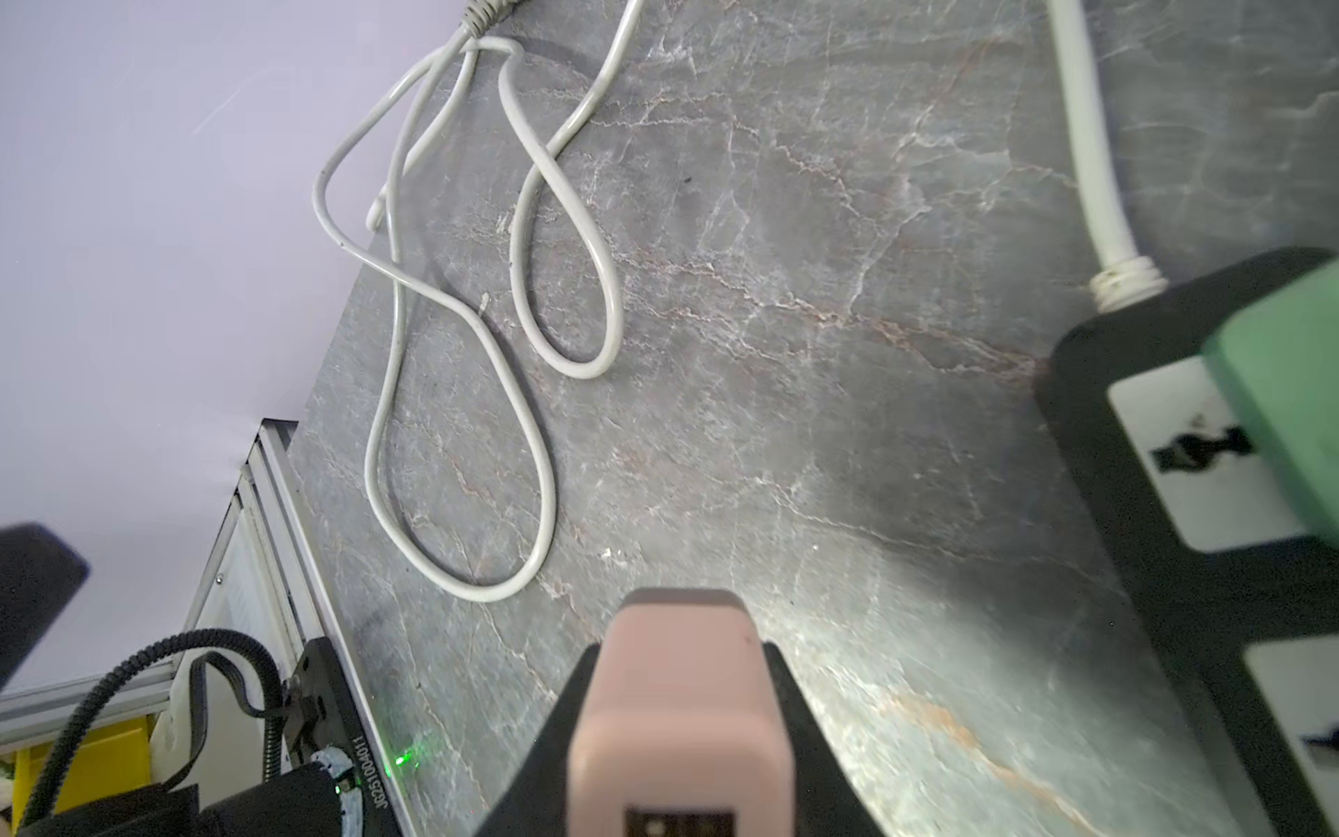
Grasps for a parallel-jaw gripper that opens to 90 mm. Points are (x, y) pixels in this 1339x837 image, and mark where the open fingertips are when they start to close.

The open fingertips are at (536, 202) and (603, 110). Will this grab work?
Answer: Yes

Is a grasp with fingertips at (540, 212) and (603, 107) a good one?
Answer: Yes

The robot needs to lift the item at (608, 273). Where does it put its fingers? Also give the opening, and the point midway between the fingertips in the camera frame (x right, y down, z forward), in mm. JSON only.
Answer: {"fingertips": [[478, 301], [598, 166]], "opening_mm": 90, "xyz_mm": [-67, -72, 222]}

